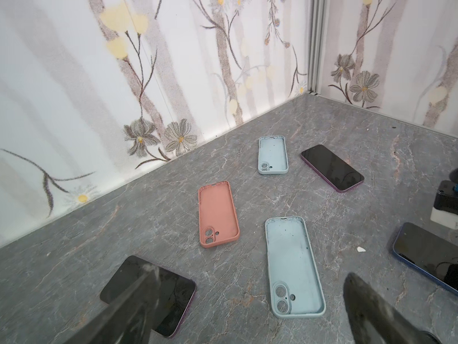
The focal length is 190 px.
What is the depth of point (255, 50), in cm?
63.4
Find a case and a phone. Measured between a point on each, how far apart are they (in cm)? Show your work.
Case: at (298, 300), depth ≈ 27.5 cm
Phone: at (334, 170), depth ≈ 44.4 cm
Offset in the image plane ≈ 21.4 cm
Depth offset = 44.4 − 27.5 = 16.9 cm
Distance = √(offset in the image plane² + depth offset²) = √(21.4² + 16.9²) = 27.3 cm
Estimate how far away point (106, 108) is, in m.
0.46
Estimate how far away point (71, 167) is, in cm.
46.1
